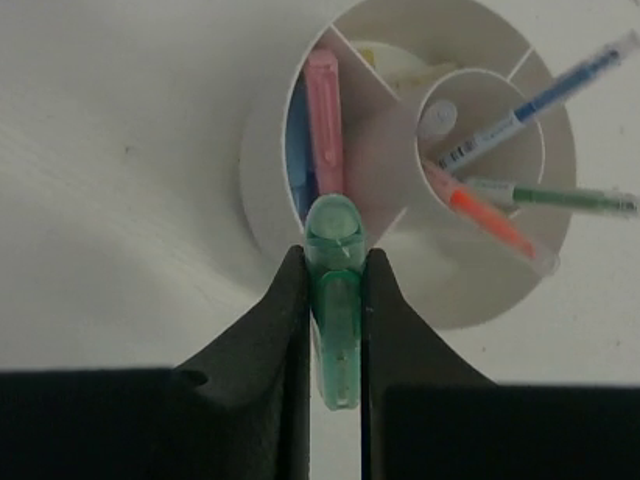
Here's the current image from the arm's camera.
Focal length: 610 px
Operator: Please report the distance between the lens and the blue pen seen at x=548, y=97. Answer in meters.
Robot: About 0.224 meters.
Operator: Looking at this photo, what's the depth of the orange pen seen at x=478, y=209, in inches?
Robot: It's about 8.5 inches away.
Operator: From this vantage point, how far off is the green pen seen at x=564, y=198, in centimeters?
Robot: It's 21.8 centimeters away.
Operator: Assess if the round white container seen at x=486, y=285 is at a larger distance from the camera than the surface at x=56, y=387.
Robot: yes
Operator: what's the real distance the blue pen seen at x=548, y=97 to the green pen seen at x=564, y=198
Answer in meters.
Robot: Close to 0.040 meters.
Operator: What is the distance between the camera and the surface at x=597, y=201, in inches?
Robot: 8.3 inches, roughly.
